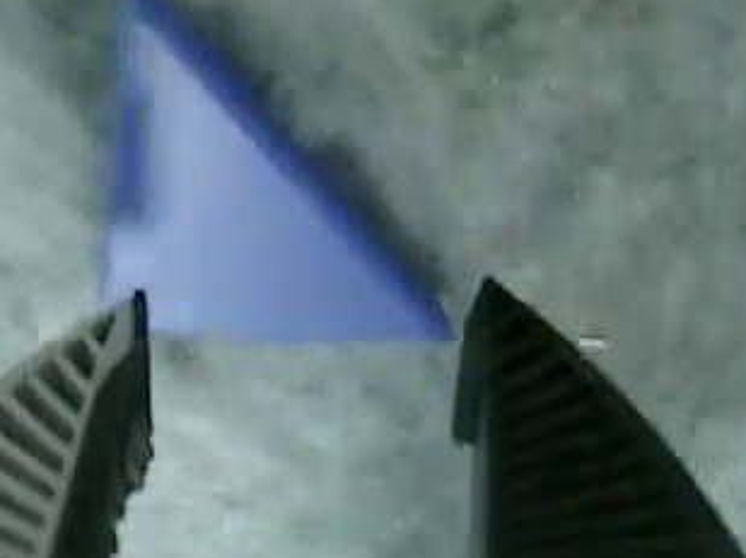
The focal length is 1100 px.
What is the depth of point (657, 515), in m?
0.090
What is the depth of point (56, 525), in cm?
9.0
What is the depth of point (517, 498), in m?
0.092
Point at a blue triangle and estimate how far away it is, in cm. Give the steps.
Position in the image: (240, 245)
Edge pixels: (139, 289), (298, 147)
Span in the image = √((298 − 139)² + (289 − 147)²) = 213 px
Actual span ≈ 2.8 cm
Depth = focal length × actual span / span in the image = 1100 × 2.8 / 213 = 14.5 cm
